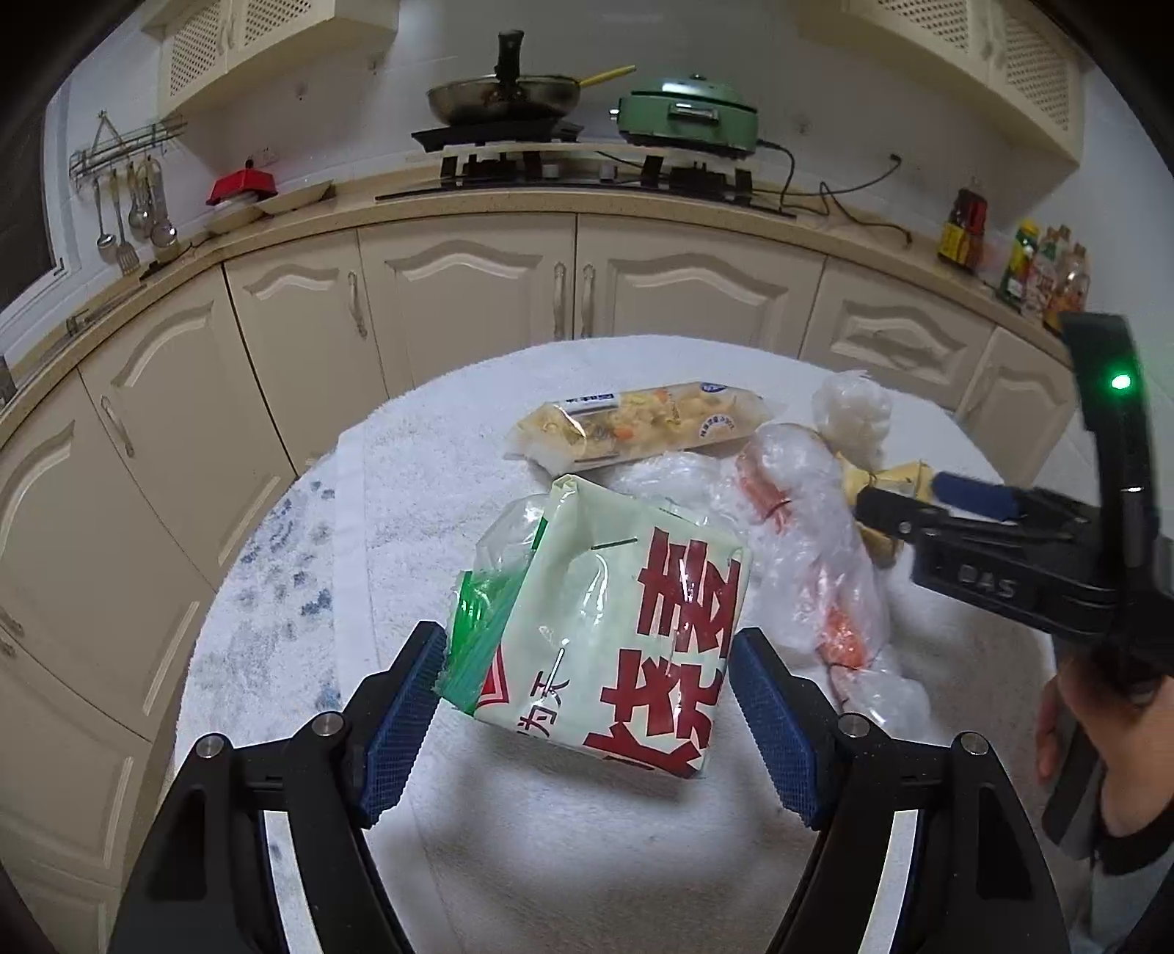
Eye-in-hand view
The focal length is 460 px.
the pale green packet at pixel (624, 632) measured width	2.6 inches
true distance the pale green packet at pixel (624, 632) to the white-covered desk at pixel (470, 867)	4.1 inches
